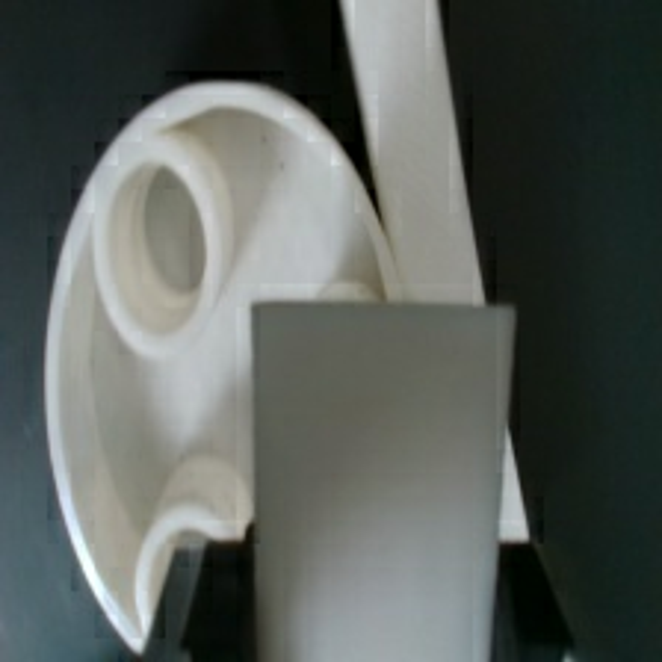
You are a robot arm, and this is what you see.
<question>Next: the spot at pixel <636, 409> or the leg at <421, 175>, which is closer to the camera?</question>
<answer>the leg at <421, 175></answer>
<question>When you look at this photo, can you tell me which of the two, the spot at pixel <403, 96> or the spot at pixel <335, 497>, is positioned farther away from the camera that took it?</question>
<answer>the spot at pixel <403, 96></answer>
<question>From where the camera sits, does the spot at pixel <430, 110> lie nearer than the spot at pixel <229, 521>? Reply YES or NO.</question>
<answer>YES</answer>
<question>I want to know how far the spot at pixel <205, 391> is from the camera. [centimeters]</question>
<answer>approximately 15.3 cm</answer>
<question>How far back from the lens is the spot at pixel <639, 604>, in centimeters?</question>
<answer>approximately 18.0 cm</answer>
